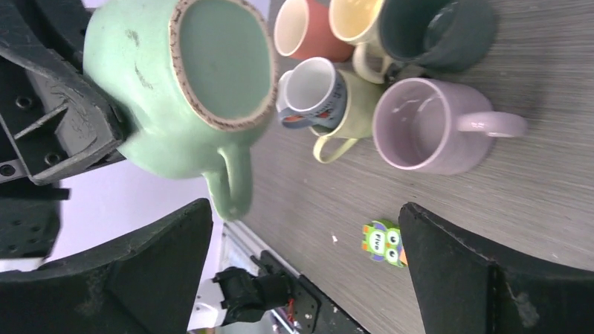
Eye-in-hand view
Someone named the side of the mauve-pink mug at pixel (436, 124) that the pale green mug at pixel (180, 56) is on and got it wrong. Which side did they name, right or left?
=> right
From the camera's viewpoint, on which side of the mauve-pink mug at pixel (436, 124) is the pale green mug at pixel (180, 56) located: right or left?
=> left
